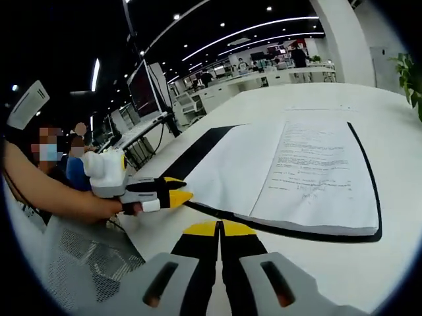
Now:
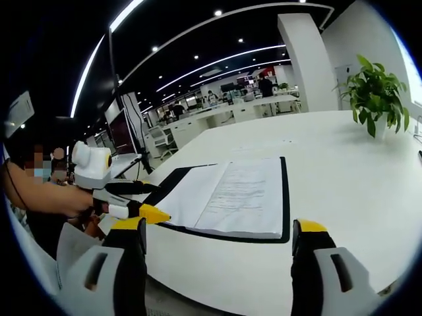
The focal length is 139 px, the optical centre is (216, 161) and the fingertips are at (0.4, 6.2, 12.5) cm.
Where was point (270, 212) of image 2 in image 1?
[363, 195]
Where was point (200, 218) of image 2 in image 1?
[259, 200]
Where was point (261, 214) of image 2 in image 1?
[353, 197]
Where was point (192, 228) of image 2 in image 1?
[248, 216]
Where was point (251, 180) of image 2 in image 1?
[324, 145]
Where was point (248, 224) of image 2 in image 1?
[340, 212]
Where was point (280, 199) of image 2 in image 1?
[368, 176]
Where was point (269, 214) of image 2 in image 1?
[363, 198]
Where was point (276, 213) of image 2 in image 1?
[369, 197]
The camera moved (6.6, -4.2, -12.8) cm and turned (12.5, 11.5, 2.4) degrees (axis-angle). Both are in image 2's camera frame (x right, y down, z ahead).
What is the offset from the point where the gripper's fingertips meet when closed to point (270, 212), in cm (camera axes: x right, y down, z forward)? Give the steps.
Same point in image 1: (363, 195)
Lens distortion: too large to triangulate
Estimated depth ≈ 25.3 cm
Right of the camera ≈ 10.9 cm
Down from the camera ≈ 10.4 cm
From the fingertips = (right, down, depth) - fingertips = (10.9, 10.4, 25.3) - (0.4, 6.2, 12.5) = (10.5, 4.2, 12.8) cm
Would the fingertips close on that exact spot? no
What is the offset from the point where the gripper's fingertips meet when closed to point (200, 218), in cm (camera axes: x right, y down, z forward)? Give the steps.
Same point in image 1: (259, 200)
Lens distortion: too large to triangulate
Estimated depth ≈ 30.6 cm
Right of the camera ≈ -3.9 cm
Down from the camera ≈ 13.5 cm
From the fingertips = (right, down, depth) - fingertips = (-3.9, 13.5, 30.6) - (0.4, 6.2, 12.5) = (-4.3, 7.3, 18.1) cm
Would the fingertips close on that exact spot? no
